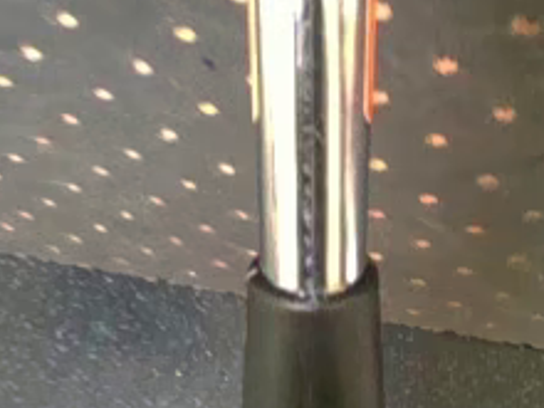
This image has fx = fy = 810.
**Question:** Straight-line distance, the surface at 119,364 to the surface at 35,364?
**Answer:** 32 mm

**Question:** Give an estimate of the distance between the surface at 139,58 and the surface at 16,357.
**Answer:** 163 mm

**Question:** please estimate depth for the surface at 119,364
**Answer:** 291 mm

